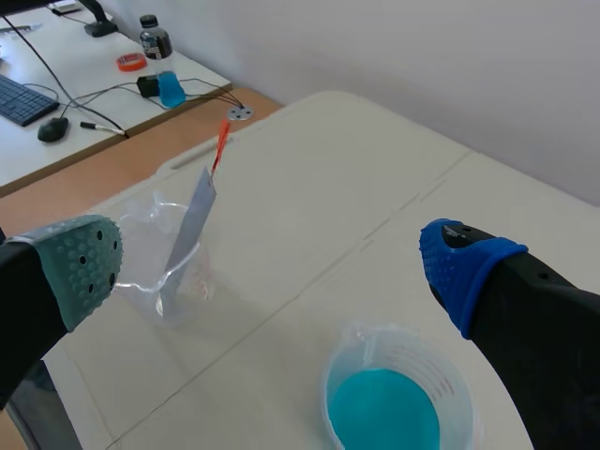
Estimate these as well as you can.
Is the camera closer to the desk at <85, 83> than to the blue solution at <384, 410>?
no

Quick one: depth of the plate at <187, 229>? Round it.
roughly 12 inches

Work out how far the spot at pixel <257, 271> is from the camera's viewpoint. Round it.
roughly 15 inches

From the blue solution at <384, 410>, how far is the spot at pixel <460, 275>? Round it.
roughly 9 inches

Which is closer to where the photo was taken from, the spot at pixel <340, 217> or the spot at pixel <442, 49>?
the spot at pixel <340, 217>

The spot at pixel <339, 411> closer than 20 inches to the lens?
yes

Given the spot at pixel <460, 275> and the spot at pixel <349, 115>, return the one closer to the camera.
the spot at pixel <460, 275>

